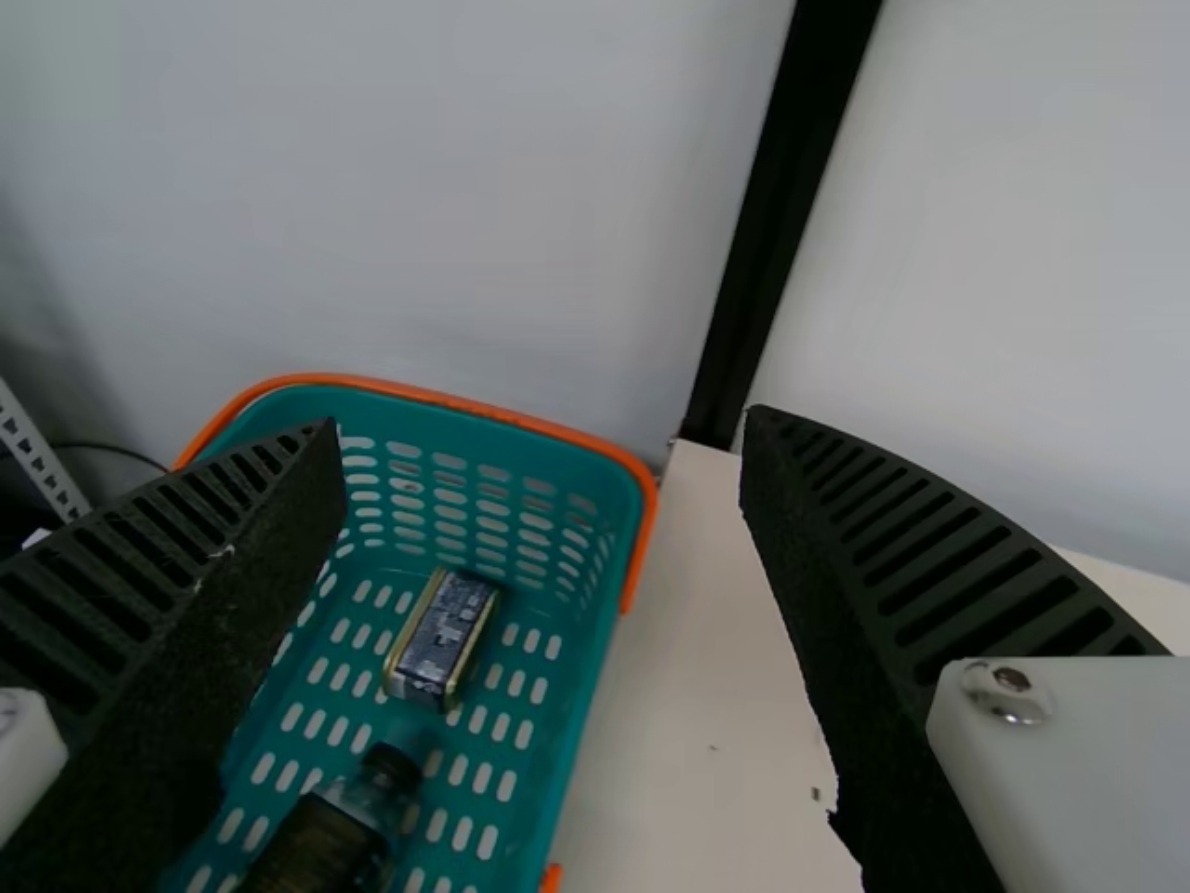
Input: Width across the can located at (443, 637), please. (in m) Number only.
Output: 0.051
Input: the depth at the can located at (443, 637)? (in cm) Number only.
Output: 50.4
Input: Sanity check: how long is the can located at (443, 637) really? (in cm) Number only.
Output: 9.8
